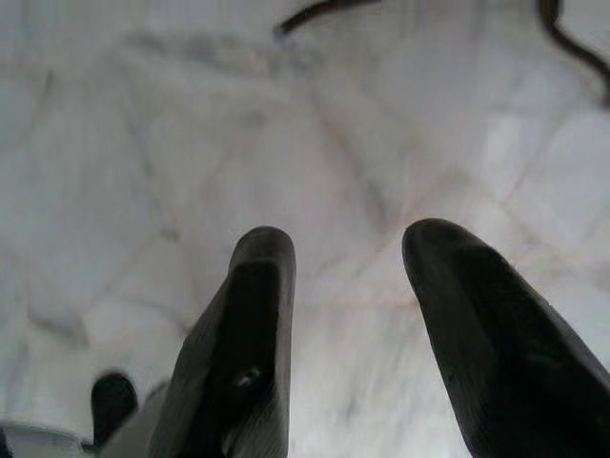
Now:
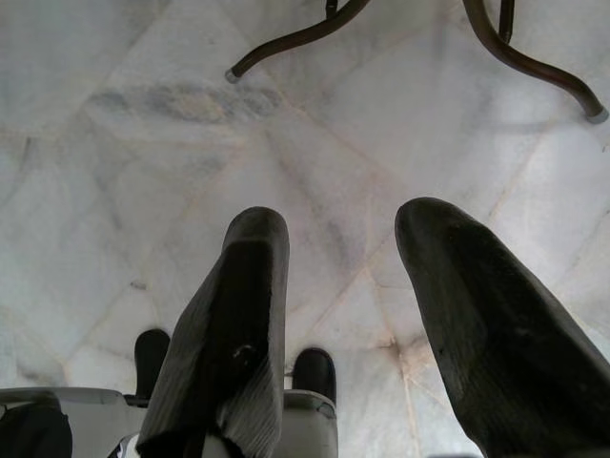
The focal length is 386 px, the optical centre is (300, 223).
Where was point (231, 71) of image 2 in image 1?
[280, 26]
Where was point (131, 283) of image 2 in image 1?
[161, 233]
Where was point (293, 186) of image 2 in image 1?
[335, 145]
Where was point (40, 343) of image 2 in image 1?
[56, 289]
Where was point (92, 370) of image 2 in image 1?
[116, 320]
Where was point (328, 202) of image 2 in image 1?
[369, 164]
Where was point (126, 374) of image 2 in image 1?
[153, 324]
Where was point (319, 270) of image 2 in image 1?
[359, 228]
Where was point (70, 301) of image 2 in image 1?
[92, 246]
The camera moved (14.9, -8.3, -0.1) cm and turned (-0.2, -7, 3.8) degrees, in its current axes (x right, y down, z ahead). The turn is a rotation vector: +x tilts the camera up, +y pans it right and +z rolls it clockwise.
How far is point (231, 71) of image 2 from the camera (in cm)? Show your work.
In image 1: (280, 26)
Lens distortion: small
Without the rotation = (280, 26) rotated by (0.2, 7, -3.8) degrees = (314, 25)
Disparity in x = 314 - 231 = 83 px
Pixels from centre = 314 - 300 = 14 px
Depth = (focal length · move right - pixels from centre · move ahead) / disparity = (386 · 14.9 - 14 · (-0.1)) / 83 = (5751.4 - (-1.4)) / 83 = 5752.8 / 83 = 69.3 cm
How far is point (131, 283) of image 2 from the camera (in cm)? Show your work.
In image 1: (161, 233)
Lens distortion: small
Without the rotation = (161, 233) rotated by (0.2, 7, -3.8) degrees = (213, 239)
Disparity in x = 213 - 131 = 82 px
Pixels from centre = 213 - 300 = -87 px
Depth = (focal length · move right - pixels from centre · move ahead) / disparity = (386 · 14.9 - (-87) · (-0.1)) / 82 = (5751.4 - 8.7) / 82 = 5742.7 / 82 = 70.0 cm
